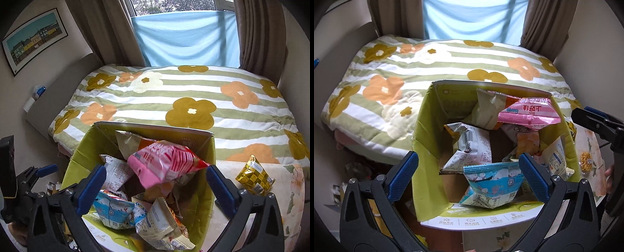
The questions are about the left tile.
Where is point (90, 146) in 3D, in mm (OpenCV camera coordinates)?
(-187, 43, 306)

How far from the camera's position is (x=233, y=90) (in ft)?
2.082

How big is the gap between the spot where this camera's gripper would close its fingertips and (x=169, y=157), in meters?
0.048

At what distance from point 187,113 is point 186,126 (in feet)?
0.296

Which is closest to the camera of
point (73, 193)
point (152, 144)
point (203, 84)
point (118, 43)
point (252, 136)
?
point (73, 193)

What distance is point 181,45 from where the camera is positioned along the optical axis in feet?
3.215

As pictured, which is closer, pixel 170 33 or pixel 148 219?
pixel 148 219

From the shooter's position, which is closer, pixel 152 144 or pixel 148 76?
pixel 152 144

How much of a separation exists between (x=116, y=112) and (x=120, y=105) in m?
0.069

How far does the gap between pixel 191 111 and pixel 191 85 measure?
245 millimetres

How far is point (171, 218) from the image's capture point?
0.126m

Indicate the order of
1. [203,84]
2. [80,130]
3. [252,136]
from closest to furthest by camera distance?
[252,136], [80,130], [203,84]

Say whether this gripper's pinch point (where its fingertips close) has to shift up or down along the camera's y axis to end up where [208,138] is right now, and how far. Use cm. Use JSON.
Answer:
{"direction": "up", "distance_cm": 2.5}

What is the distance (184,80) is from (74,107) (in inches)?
36.11

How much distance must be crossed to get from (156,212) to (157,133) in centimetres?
15.0

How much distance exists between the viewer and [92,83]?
0.968 meters

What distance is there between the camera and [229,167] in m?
0.261

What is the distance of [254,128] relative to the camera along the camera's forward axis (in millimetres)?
468

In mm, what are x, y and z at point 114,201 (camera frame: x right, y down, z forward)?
(-72, 123, 175)

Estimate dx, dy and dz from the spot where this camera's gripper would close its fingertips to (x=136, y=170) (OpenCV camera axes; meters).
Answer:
(-0.032, 0.027, 0.061)

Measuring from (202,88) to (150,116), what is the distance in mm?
402

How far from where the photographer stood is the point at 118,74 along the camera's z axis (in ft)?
3.418

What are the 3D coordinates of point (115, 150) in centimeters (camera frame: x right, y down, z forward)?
(-13.1, 5.8, 36.9)

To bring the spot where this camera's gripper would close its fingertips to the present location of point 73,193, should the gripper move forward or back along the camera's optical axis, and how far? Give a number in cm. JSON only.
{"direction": "back", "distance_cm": 6.6}

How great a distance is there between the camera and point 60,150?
2.243 ft

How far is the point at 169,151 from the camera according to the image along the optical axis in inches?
6.98
